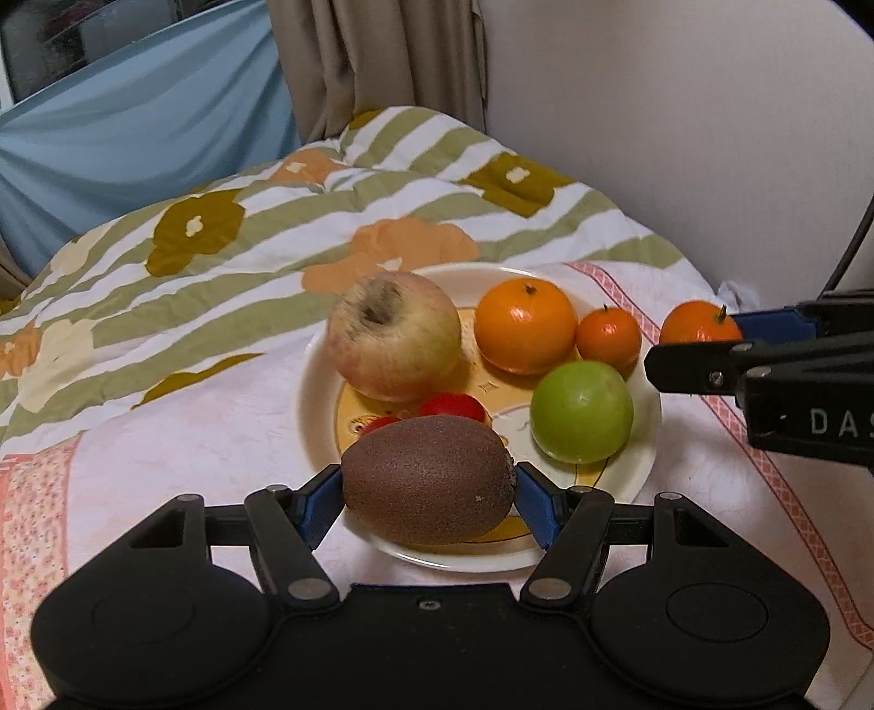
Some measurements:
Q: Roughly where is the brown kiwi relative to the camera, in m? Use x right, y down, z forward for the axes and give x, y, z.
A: (-0.002, 0.032, 0.131)
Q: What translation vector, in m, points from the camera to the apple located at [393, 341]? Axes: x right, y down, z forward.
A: (-0.018, -0.018, 0.195)
